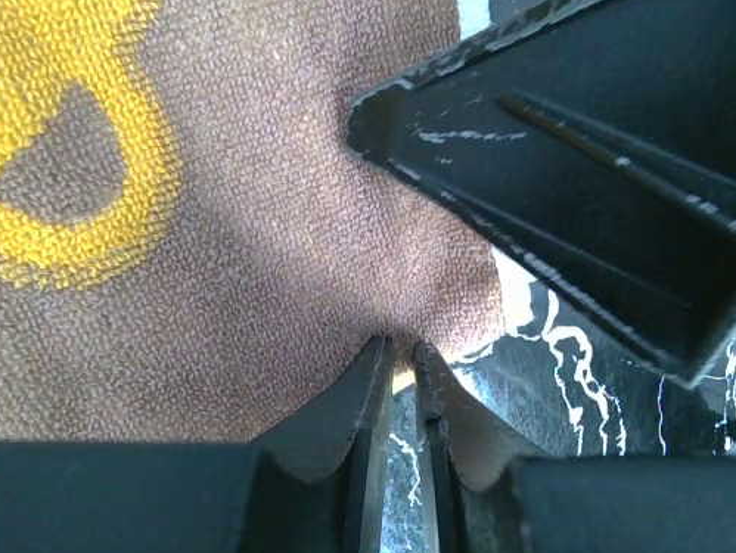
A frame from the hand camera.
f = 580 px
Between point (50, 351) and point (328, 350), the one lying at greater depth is point (328, 350).
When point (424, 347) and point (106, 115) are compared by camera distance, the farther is point (424, 347).
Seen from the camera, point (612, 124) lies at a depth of 8.9 cm.
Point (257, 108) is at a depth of 12.8 cm.
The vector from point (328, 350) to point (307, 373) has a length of 0.8 cm.
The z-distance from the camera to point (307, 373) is 15.1 cm.
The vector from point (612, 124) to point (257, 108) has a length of 7.6 cm.
